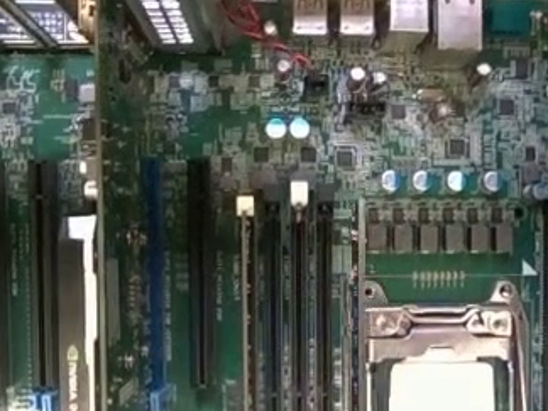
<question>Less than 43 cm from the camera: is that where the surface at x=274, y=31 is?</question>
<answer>yes</answer>
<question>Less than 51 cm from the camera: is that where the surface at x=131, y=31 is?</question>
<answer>yes</answer>
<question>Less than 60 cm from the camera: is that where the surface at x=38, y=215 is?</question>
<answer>yes</answer>
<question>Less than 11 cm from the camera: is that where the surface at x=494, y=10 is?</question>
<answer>no</answer>
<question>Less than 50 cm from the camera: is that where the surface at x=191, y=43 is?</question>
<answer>yes</answer>
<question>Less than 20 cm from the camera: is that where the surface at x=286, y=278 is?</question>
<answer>no</answer>
